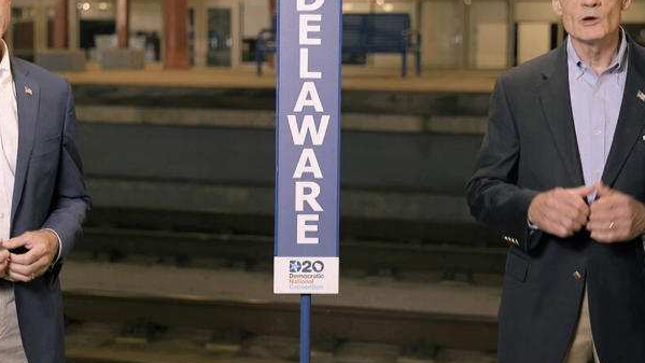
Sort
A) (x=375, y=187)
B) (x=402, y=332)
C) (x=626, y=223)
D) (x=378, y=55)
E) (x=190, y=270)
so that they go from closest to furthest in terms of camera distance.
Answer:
1. (x=626, y=223)
2. (x=402, y=332)
3. (x=190, y=270)
4. (x=375, y=187)
5. (x=378, y=55)

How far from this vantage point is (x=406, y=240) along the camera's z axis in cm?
833

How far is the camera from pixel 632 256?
2.64 m

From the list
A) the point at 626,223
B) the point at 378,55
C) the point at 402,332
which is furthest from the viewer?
the point at 378,55

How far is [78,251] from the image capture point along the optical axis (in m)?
8.31

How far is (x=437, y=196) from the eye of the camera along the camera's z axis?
8908 millimetres

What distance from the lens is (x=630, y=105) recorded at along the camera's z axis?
8.49ft

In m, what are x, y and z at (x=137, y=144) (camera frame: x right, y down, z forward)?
(-2.00, -0.40, 10.79)

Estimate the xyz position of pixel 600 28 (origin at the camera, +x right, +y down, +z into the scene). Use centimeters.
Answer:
(70, -39, 255)

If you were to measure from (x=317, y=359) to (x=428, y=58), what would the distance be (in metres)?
22.5

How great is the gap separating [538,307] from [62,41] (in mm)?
18394

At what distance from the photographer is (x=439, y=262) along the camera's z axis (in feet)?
24.6

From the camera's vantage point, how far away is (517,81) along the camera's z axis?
107 inches

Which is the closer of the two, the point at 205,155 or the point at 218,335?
the point at 218,335

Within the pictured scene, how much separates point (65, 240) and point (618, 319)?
4.81 ft

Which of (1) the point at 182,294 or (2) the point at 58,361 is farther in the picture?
(1) the point at 182,294

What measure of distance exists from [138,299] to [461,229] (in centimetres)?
302

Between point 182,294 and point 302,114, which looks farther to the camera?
point 182,294

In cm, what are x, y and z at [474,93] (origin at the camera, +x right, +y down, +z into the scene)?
(167, -97, 1109)

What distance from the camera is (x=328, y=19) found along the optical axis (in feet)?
9.19

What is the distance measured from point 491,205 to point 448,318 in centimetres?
341

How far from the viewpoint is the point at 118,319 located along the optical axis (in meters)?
6.43

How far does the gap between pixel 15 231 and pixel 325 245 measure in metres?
0.87
